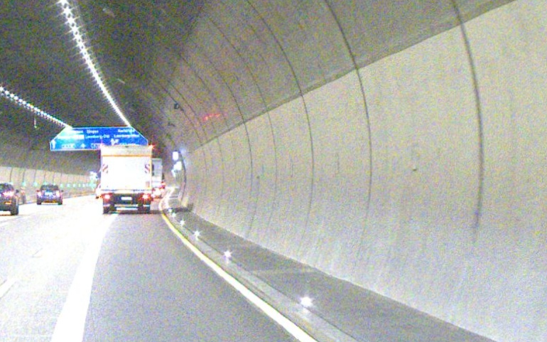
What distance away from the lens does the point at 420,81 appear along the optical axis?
2995 centimetres

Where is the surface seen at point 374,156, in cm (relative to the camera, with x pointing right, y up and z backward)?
(151, 22, -3672)

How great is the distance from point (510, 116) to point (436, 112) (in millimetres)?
5218

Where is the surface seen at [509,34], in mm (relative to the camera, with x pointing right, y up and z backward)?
(2206, 1267, -23012)

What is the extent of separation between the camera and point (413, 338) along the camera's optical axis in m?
22.3

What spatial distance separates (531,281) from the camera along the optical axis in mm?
21585

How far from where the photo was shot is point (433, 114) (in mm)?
29310

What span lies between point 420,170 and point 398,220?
1901mm

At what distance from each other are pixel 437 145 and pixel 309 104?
60.6ft

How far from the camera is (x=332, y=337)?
24016 mm

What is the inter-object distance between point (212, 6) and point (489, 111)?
30985 millimetres

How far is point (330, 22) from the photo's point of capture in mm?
37683

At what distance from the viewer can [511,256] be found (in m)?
23.1

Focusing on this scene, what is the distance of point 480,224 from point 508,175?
147 cm

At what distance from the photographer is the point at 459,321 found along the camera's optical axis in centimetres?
2416

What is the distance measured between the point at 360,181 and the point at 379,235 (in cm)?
396

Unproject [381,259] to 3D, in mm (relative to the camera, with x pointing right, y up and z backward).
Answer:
(1479, -1202, -33318)

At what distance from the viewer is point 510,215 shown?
928 inches
